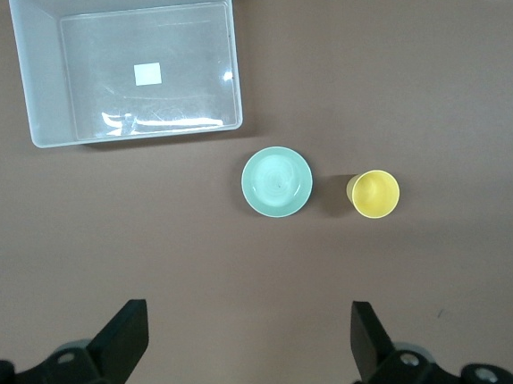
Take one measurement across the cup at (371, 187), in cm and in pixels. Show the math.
Actual span ≈ 8.5 cm
Endpoints: (366, 171), (382, 217)
Span in the image = sqrt((382 - 366)^2 + (217 - 171)^2) = 49 px
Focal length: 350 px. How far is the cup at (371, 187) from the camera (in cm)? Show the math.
Distance from the camera = focal length * actual span / span in the image = 350 * 8.5 / 49 = 60.7 cm
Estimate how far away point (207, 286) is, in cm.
64.3
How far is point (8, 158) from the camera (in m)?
0.614
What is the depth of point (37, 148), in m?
0.613
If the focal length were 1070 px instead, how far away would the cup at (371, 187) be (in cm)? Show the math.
Distance from the camera = focal length * actual span / span in the image = 1070 * 8.5 / 49 = 185.6 cm
